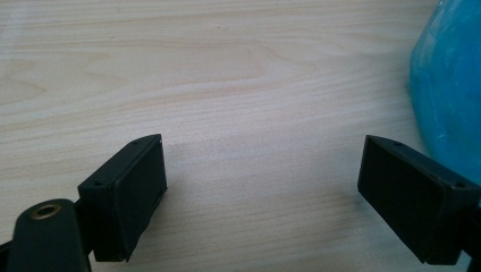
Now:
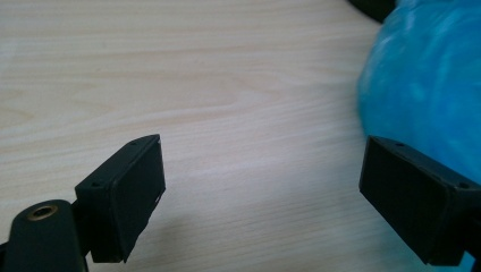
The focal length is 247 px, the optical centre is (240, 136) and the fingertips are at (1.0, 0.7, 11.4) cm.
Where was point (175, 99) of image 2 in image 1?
[195, 71]
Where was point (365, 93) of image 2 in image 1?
[422, 65]
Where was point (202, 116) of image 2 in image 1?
[226, 91]
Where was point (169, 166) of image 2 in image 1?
[190, 147]
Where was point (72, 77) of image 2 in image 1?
[84, 46]
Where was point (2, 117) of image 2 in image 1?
[15, 90]
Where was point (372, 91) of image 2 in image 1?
[433, 62]
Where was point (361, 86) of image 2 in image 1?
[416, 57]
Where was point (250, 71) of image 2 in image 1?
[280, 40]
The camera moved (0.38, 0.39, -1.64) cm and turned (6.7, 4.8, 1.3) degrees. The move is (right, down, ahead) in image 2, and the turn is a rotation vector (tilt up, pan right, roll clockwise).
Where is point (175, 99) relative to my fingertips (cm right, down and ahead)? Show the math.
Same point in image 1: (195, 71)
Lens distortion: small
Without the rotation = (195, 71) rotated by (-6.7, -4.8, -1.3) degrees = (173, 101)
Parallax in x = 173 - 175 = -2 px, too small to triangulate
Depth: about 15.4 cm
Right of the camera = (x - centre x) * depth / focal length = (175 - 240) * 15.4 / 247 = -4.1 cm
Down from the camera = (y - centre y) * depth / focal length = (99 - 136) * 15.4 / 247 = -2.3 cm
From the fingertips = (right, down, depth) - fingertips = (-4.1, -2.3, 15.4) - (1.0, 0.7, 11.4) = (-5.1, -3.0, 4.0) cm
Between the fingers? no
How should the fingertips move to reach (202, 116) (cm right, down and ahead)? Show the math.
Same point in image 1: (226, 91)
Lens distortion: small
Without the rotation = (226, 91) rotated by (-6.7, -4.8, -1.3) degrees = (205, 121)
Parallax in y = 121 - 116 = 5 px, too small to triangulate
Depth: about 14.8 cm
Right of the camera = (x - centre x) * depth / focal length = (202 - 240) * 14.8 / 247 = -2.3 cm
Down from the camera = (y - centre y) * depth / focal length = (116 - 136) * 14.8 / 247 = -1.2 cm
From the fingertips = (right, down, depth) - fingertips = (-2.3, -1.2, 14.8) - (1.0, 0.7, 11.4) = (-3.3, -1.9, 3.4) cm
Between the fingers? no
